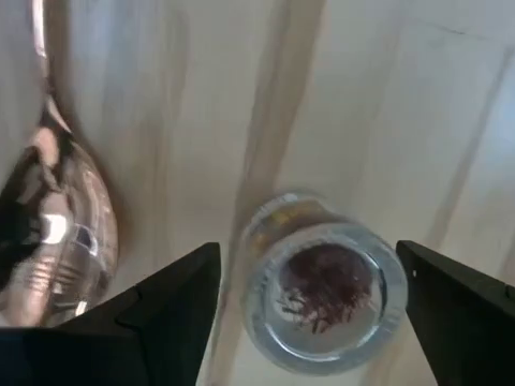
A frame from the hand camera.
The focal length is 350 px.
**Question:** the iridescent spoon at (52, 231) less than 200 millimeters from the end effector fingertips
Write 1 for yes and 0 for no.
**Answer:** 1

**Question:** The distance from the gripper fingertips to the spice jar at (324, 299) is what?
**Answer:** 14 millimeters

